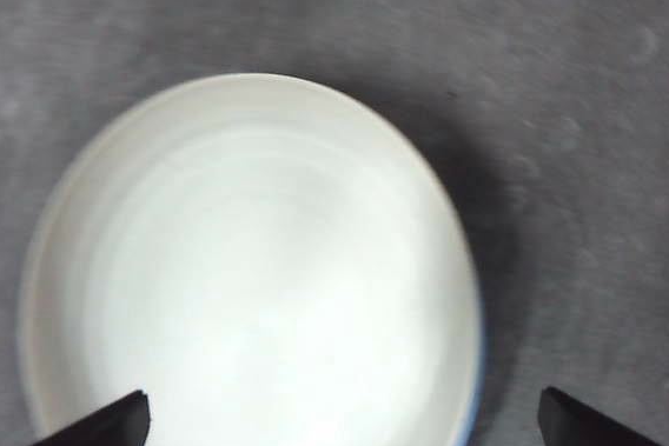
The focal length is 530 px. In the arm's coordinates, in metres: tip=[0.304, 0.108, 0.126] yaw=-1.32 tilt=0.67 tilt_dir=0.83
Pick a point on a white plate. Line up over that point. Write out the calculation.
White plate: pixel (249, 255)
Going straight down, the gripper lands at: (435, 394)
Error right in the picture: about -0.087 m
Error up in the picture: about 0.060 m
Picture right, in the arm's axes = (cos(yaw), sin(yaw)) = (cos(-1.32), sin(-1.32)) = (0.248, -0.969)
Picture up, in the arm's axes = (-sin(yaw), cos(yaw)) = (0.969, 0.248)
Move = error right * picture right + error up * picture up = -0.087 * (0.248, -0.969) + 0.060 * (0.969, 0.248) = (0.037, 0.099) m
New position = tip + move = (0.304, 0.108) + (0.037, 0.099) = (0.341, 0.207) m
Length of the move = sqrt(0.037^2 + 0.099^2) = 0.106 m
Already lined up (within 0.02 m)? 0.106 >= 0.02, so no
